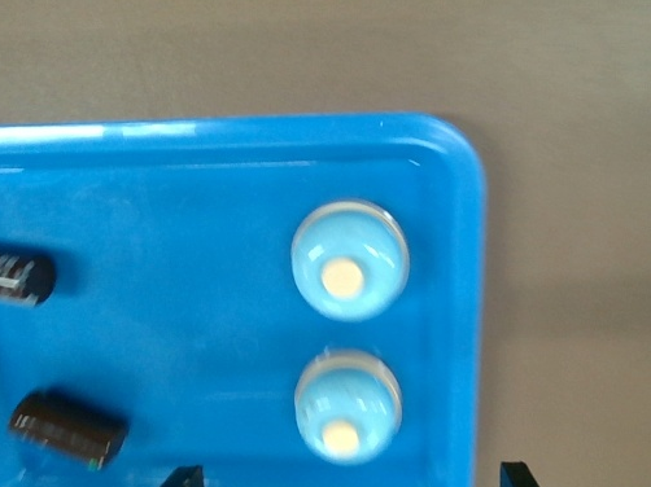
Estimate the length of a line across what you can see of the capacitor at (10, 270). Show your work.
Real size ~ 2.8 cm
Opposite edges: (8, 300), (12, 252)
Apparent size = sqrt((12 - 8)**2 + (300 - 252)**2) = 48 px
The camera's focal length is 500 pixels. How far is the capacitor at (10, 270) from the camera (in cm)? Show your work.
Depth = focal length * real size / apparent size = 500 * 2.8 / 48 = 29.2 cm
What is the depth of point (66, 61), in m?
0.262
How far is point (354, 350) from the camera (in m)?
0.308
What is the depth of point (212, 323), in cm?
30.6
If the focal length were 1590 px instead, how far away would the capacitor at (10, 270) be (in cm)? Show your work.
Depth = focal length * real size / apparent size = 1590 * 2.8 / 48 = 92.8 cm
